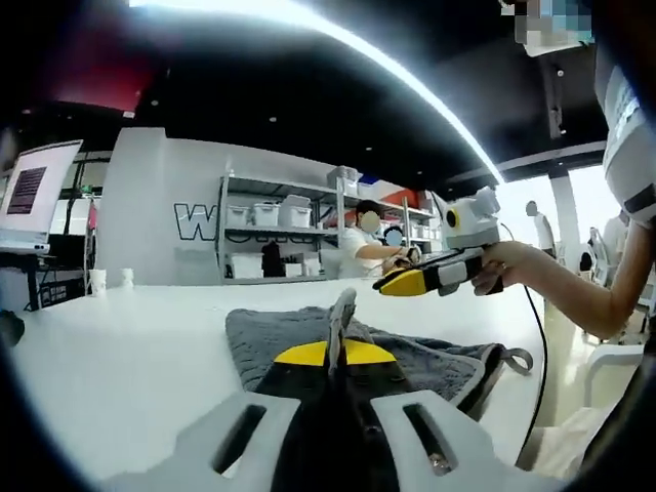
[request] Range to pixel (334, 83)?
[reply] 1.901 meters.
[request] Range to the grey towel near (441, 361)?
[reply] 0.161 meters.
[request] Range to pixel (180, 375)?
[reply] 0.151 meters.
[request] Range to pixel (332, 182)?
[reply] 3.207 meters.
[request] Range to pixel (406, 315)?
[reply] 0.410 meters.
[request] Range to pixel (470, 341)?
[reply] 0.224 meters.
